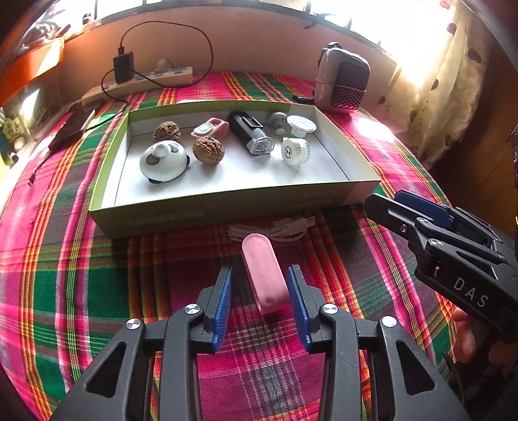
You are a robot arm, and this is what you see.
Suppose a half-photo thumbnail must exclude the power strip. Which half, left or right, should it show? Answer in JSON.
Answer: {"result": "right"}
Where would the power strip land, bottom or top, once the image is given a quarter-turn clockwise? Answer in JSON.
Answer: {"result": "top"}
